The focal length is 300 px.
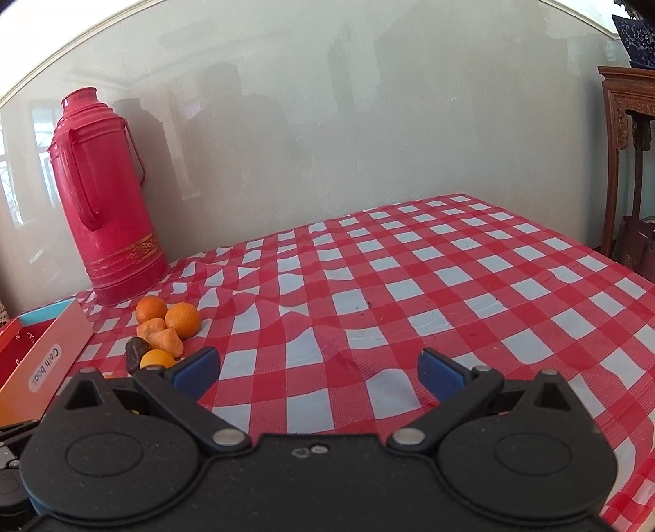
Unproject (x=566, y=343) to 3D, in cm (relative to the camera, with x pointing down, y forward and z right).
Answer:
(4.9, 17.0, 18.5)

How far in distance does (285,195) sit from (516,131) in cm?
55.2

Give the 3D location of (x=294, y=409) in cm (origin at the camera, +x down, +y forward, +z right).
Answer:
(8.7, 19.0, -1.7)

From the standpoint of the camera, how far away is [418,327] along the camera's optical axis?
236 mm

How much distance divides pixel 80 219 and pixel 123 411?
1.471 ft

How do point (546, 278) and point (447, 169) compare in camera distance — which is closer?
point (546, 278)

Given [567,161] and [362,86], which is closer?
[362,86]

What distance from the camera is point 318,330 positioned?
245mm

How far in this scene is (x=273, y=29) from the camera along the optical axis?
1.343 feet

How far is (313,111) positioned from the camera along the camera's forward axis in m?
0.487

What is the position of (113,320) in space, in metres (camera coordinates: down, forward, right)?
(0.061, 0.361, -0.295)

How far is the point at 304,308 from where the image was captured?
0.979 ft

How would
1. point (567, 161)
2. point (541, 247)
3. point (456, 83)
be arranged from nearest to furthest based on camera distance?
point (541, 247)
point (456, 83)
point (567, 161)

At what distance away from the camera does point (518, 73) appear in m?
0.479

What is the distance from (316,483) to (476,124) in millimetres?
687

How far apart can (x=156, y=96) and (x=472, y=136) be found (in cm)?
62.9

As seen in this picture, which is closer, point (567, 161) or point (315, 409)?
point (315, 409)

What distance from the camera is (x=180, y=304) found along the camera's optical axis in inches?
11.34

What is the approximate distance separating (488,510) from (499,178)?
0.716 metres

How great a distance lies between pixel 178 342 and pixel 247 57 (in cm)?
48.2

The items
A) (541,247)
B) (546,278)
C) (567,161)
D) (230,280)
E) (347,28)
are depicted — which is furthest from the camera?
(567,161)

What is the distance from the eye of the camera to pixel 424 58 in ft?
1.511

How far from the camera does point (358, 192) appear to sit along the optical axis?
1.832 feet
